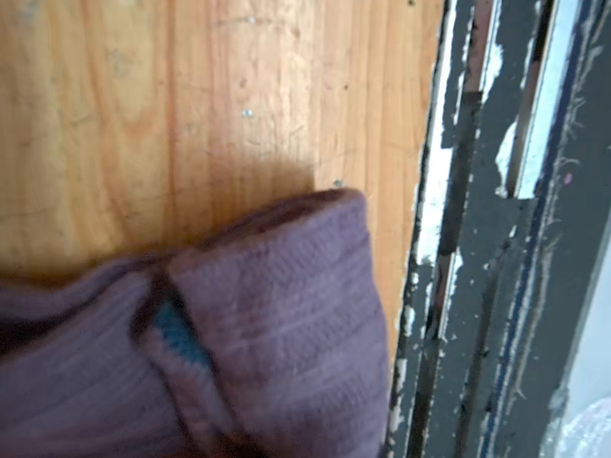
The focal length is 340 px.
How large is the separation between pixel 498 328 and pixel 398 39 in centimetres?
12.4

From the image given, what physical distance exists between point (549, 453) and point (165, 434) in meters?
0.239

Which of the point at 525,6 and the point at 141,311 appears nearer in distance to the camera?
the point at 141,311

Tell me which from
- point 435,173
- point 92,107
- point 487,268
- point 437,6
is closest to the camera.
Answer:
point 92,107

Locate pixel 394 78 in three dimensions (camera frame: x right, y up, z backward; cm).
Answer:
(2.3, 3.7, -8.7)

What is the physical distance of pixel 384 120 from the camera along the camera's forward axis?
89mm

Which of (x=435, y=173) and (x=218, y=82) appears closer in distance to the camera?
(x=218, y=82)

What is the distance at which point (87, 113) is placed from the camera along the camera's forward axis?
0.207ft

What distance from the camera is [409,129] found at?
94 mm

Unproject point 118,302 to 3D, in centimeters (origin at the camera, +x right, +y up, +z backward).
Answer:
(-3.6, -1.3, -6.8)

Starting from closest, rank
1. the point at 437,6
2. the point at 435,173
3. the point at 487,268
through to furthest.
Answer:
the point at 437,6
the point at 435,173
the point at 487,268

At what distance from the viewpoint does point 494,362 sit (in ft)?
0.512

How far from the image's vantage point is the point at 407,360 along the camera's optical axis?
0.130 m

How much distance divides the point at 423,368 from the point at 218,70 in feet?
0.407

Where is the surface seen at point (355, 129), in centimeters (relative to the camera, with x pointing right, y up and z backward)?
(1.3, 2.4, -8.7)

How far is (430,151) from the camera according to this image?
10.4 cm

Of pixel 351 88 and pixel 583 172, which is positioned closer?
pixel 351 88

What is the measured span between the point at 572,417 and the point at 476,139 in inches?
7.90

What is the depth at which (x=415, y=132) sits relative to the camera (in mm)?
95

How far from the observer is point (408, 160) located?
9.7cm

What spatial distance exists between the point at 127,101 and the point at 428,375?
0.136 m

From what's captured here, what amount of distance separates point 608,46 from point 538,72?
1.39 inches

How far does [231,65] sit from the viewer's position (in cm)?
7.0
